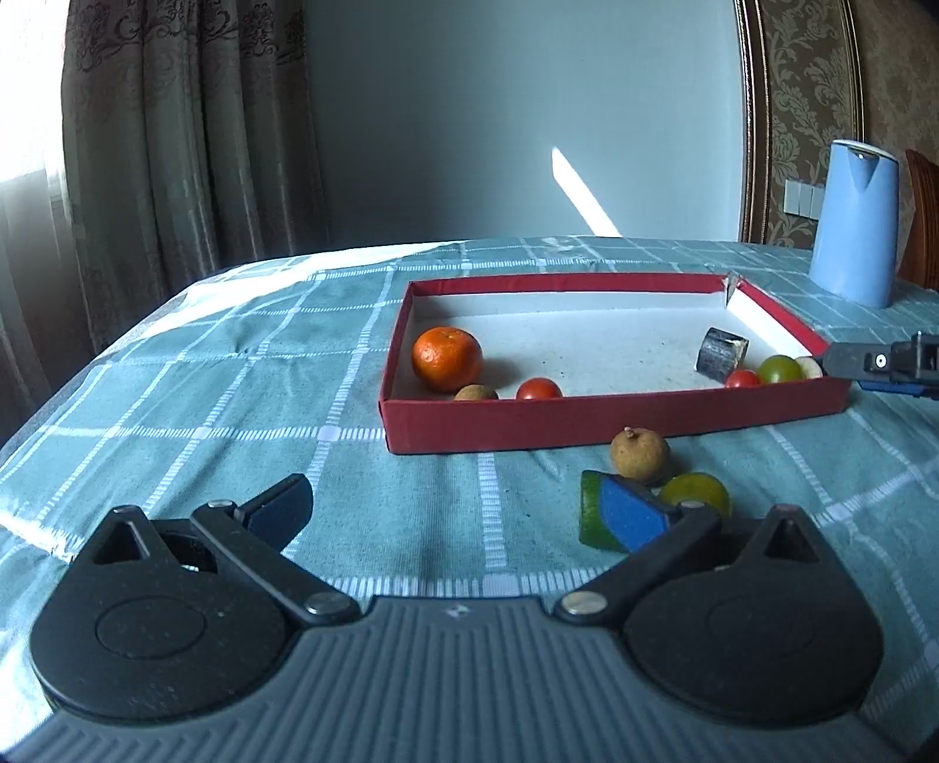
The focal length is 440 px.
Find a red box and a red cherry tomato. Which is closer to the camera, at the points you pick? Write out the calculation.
Red box: at (598, 332), depth ≈ 34.1 cm
Red cherry tomato: at (546, 385), depth ≈ 23.6 cm
Depths: 23.6 < 34.1
Answer: red cherry tomato
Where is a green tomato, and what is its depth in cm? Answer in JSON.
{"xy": [777, 369], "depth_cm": 22.9}
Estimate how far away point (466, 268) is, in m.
0.520
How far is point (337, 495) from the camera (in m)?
0.205
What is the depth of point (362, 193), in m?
1.232
